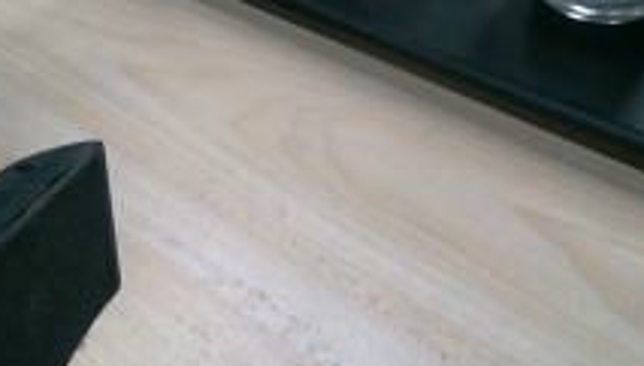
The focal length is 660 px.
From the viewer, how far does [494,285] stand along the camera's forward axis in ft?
0.569

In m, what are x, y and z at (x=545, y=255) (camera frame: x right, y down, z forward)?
(0.061, 0.019, 0.178)

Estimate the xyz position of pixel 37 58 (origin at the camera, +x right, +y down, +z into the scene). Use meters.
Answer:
(-0.113, -0.050, 0.264)

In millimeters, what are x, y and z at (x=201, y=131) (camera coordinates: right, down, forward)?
(-41, -18, 225)

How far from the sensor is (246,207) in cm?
20.0

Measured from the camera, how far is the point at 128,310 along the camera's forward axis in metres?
0.180

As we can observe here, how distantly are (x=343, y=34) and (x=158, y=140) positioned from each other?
0.077 m

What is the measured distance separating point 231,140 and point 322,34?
64mm

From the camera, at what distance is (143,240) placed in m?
0.196

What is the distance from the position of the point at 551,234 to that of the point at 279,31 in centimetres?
13.5

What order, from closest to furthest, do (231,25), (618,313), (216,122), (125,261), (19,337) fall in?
1. (19,337)
2. (618,313)
3. (125,261)
4. (216,122)
5. (231,25)

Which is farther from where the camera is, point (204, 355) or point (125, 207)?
point (125, 207)

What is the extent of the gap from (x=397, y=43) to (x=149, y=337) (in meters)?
0.122

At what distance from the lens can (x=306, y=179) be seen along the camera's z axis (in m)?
0.205

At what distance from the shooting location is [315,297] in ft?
0.581

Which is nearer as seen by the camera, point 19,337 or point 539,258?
point 19,337

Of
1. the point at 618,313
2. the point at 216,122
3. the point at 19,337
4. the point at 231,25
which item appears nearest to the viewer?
the point at 19,337

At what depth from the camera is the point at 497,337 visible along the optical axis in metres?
0.164

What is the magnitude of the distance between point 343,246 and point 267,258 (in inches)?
0.84

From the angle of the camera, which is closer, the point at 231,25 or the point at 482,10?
the point at 482,10

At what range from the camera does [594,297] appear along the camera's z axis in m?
0.168

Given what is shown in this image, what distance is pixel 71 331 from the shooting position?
75mm

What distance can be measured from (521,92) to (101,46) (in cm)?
16.6
